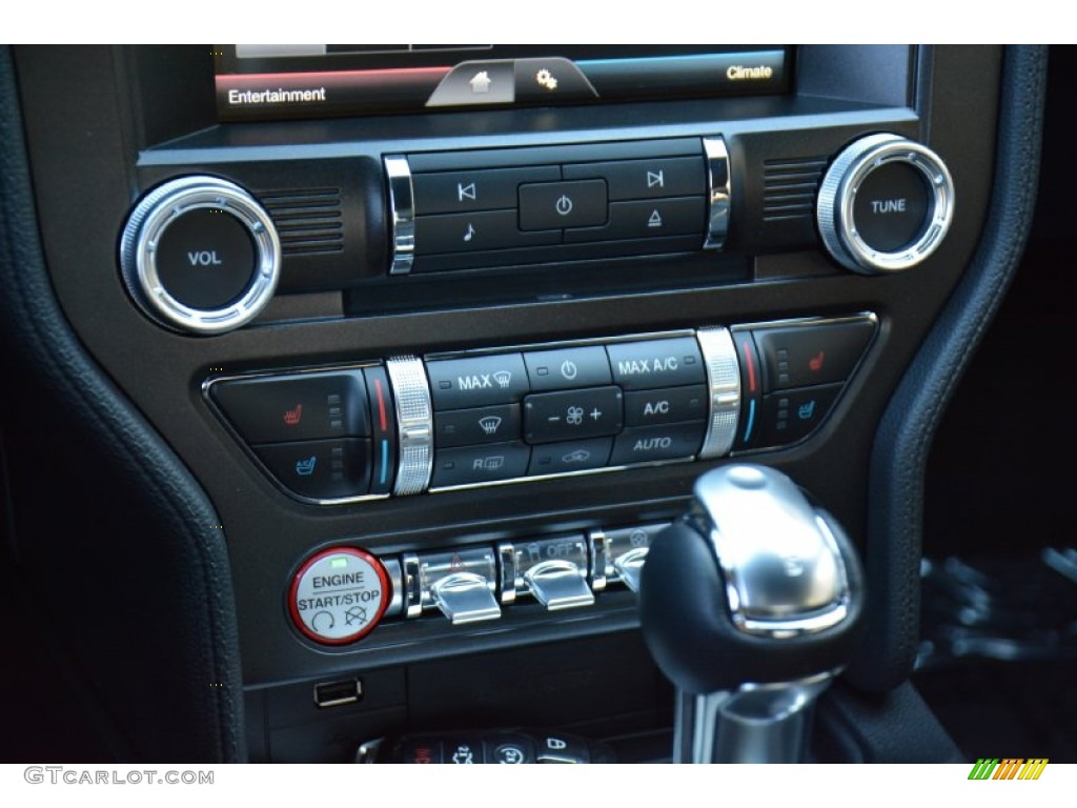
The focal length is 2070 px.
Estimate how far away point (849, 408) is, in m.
0.760
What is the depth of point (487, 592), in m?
0.717
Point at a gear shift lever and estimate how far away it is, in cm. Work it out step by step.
Position in the image: (750, 615)
Edge pixels: (738, 762), (760, 466)
Size in the image = √((760 − 738)² + (762 − 466)²) = 297 px
Actual size ≈ 8.6 cm
Depth = focal length × actual size / size in the image = 2070 × 8.6 / 297 = 59.9 cm
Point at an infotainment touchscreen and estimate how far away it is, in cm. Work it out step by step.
Position in the image: (482, 76)
Edge pixels: (219, 84), (788, 67)
Size in the image = √((788 − 219)² + (84 − 67)²) = 569 px
Actual size ≈ 18.9 cm
Depth = focal length × actual size / size in the image = 2070 × 18.9 / 569 = 68.8 cm
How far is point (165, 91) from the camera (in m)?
0.649
